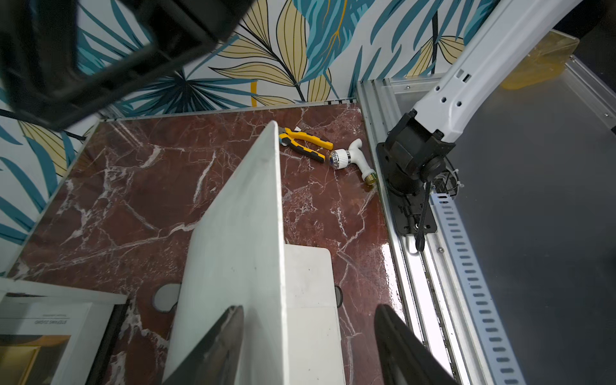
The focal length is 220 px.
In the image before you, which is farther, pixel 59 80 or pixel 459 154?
pixel 459 154

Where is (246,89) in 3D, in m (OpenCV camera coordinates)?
(-0.173, -0.270, 0.610)

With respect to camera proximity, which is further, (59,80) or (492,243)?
(492,243)

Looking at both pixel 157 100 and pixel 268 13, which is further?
pixel 157 100

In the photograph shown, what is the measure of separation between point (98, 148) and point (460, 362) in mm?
842

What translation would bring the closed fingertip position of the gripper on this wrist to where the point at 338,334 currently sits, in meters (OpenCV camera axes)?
(0.046, 0.143, 0.218)

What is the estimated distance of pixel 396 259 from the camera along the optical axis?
376mm

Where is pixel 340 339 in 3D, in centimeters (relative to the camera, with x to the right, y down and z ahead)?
(4.9, 20.6, 32.0)

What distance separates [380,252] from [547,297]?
249 millimetres

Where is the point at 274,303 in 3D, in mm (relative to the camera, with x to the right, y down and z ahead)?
(-12, 38, 80)

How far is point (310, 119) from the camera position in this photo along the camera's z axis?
548mm

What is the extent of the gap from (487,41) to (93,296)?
1.917 feet

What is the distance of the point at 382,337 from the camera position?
8.6 centimetres

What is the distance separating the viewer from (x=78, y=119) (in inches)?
3.53

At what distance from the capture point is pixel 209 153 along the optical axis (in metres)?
0.514

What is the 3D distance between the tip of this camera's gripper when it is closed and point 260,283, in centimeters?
2.5

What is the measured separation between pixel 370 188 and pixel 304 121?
23.3 cm

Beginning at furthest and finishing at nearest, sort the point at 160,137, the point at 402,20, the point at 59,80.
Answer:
the point at 160,137 → the point at 402,20 → the point at 59,80

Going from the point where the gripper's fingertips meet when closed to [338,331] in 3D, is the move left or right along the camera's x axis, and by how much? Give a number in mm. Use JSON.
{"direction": "right", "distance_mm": 46}

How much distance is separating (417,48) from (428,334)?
1.921 ft

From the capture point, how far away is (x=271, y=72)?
572 millimetres

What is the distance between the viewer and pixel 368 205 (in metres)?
0.425

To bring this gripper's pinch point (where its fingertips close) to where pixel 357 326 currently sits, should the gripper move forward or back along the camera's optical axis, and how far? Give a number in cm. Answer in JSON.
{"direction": "forward", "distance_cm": 23.4}

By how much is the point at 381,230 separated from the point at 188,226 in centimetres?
37.3

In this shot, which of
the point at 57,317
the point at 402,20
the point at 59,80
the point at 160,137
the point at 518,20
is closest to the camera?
the point at 59,80

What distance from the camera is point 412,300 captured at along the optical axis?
1.129 feet

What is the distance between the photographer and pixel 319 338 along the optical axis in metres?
0.295
